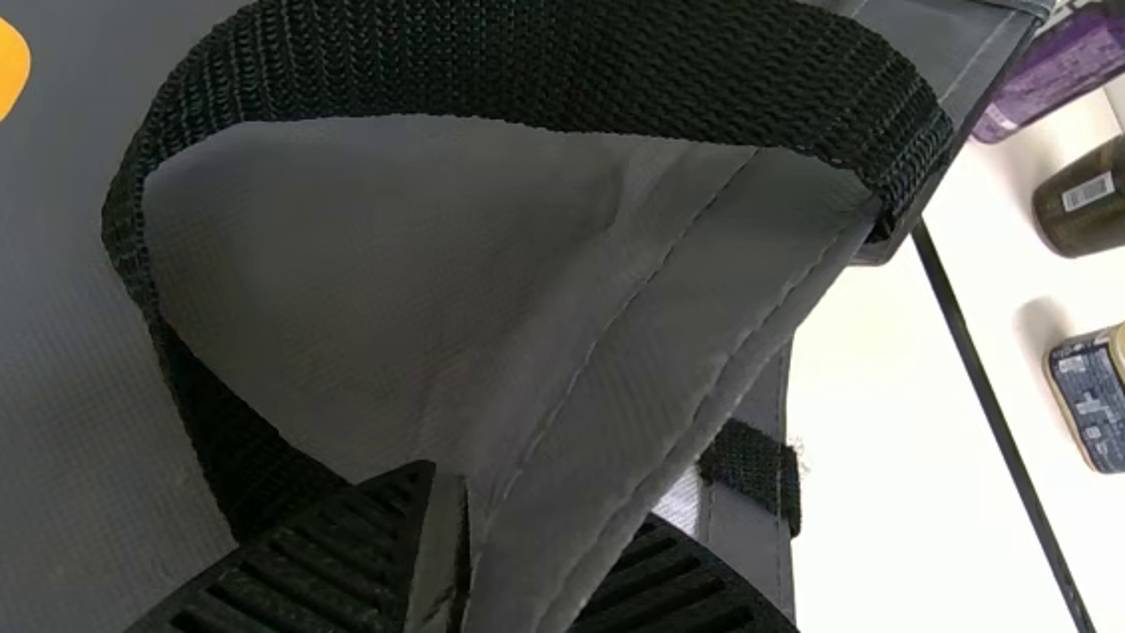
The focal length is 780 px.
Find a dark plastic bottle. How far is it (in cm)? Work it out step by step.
Pixel: (1106, 202)
Edge pixels: (1097, 147), (1124, 243)
Size in the image = sqrt((1124 - 1097)**2 + (243 - 147)**2) = 100 px
True size ~ 6.5 cm
Depth = focal length * true size / size in the image = 780 * 6.5 / 100 = 50.7 cm
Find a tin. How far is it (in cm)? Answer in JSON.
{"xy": [1106, 375], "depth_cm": 48.0}
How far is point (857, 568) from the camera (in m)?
0.403
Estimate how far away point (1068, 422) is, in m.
0.501
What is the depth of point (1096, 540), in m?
0.483
